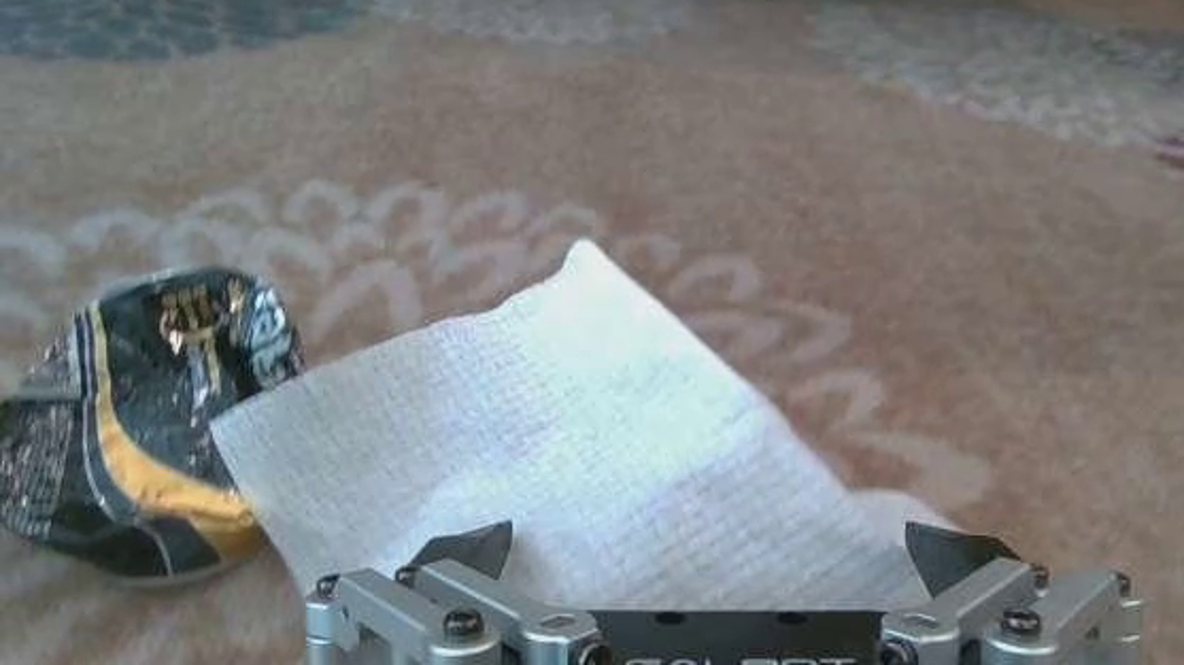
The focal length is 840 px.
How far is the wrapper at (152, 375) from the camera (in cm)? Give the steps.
Real size ≈ 9.1 cm
Edge pixels: (104, 568), (178, 271)
Apparent size = sqrt((178 - 104)^2 + (568 - 271)^2) = 306 px
Distance from the camera = focal length * real size / apparent size = 840 * 9.1 / 306 = 25.0 cm
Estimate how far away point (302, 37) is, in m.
0.632
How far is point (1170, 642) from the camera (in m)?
0.247
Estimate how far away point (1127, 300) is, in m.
0.422
